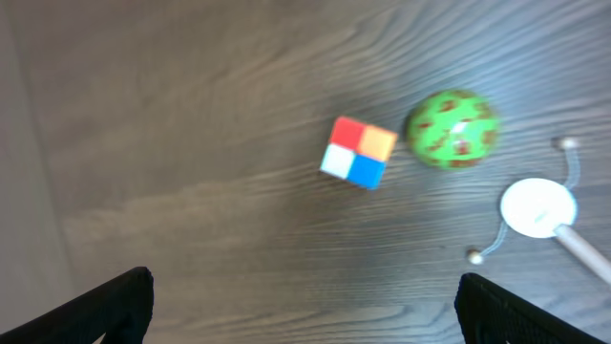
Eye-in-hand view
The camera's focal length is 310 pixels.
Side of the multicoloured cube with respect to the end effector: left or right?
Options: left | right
right
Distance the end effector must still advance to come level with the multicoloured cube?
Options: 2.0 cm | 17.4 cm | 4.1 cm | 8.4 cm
17.4 cm
